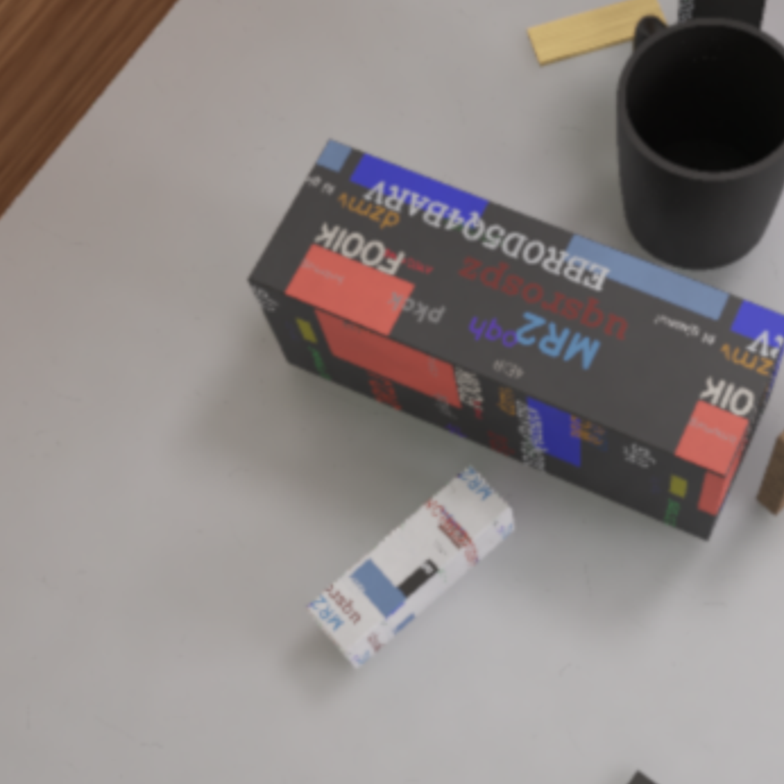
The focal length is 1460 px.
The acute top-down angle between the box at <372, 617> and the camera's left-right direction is 40 deg.
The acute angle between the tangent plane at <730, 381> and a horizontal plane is 0 deg.
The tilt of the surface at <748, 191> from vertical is 1 deg.
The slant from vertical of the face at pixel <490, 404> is 0 deg.
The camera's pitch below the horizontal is 67 deg.
